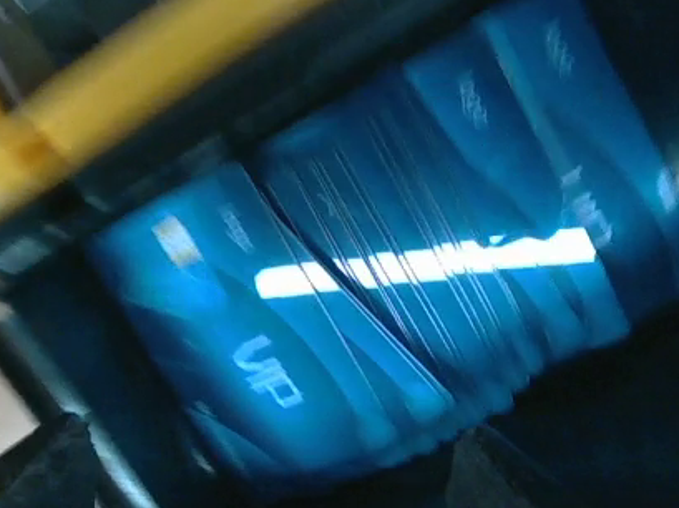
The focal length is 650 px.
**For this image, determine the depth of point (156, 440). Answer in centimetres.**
17.9cm, roughly.

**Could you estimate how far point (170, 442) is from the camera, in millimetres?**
Around 183mm.

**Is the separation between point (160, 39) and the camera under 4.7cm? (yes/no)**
no

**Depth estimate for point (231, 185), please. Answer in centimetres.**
Close to 16.9cm.

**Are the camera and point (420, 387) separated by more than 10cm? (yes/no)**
yes

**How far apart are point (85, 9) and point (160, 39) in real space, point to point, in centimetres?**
~7.2cm

